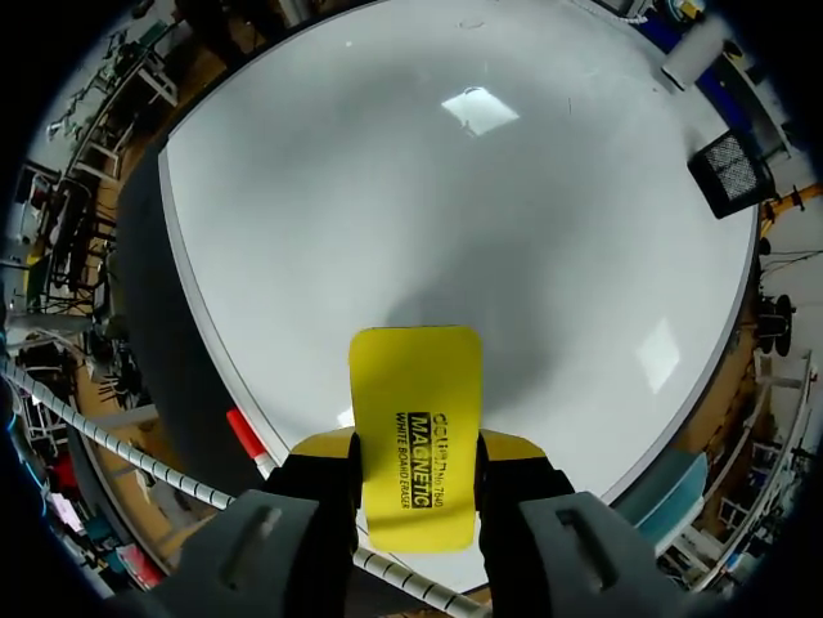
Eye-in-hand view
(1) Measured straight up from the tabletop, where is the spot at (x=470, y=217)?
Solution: 0.0 centimeters
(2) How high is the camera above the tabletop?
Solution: 14.8 centimeters
